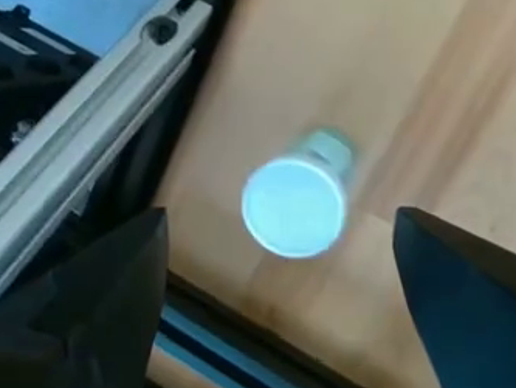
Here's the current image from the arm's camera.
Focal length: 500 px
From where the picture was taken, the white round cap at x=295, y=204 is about 13.2 cm away.
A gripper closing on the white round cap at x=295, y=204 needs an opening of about 2.8 cm.
